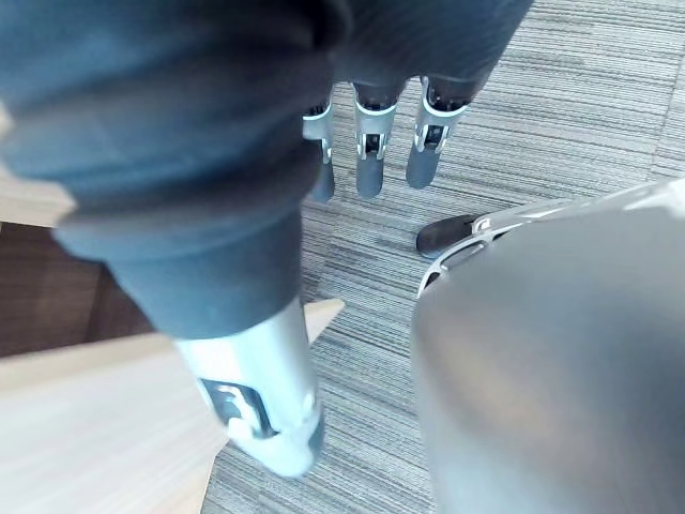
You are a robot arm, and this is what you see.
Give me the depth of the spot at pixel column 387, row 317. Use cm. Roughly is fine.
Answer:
61 cm.
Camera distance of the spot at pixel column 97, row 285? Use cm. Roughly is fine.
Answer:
71 cm.
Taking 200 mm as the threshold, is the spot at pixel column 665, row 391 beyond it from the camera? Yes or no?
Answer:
No.
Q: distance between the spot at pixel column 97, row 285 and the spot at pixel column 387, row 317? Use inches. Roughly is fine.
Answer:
25 in.
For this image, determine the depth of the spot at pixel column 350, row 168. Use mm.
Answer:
635 mm.
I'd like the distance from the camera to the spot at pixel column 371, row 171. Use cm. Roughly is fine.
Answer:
18 cm.
